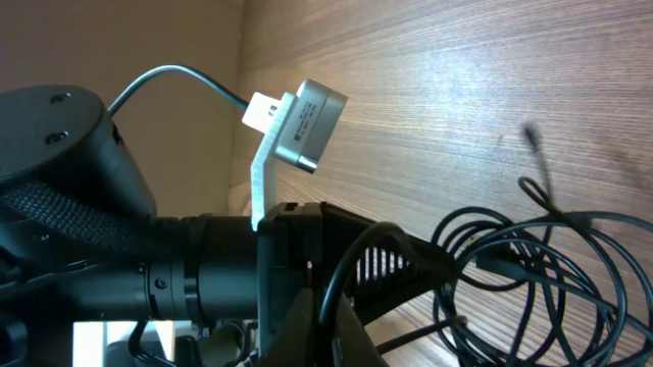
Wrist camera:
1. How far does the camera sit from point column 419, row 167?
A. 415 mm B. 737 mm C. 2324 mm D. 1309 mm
A
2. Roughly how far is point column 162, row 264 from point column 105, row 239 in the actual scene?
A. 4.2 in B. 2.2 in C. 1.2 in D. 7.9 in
C
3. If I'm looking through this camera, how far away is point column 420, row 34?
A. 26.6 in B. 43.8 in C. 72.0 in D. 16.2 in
D
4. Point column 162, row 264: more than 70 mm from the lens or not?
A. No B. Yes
B
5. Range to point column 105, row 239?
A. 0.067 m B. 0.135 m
B
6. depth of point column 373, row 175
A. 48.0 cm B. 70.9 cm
A
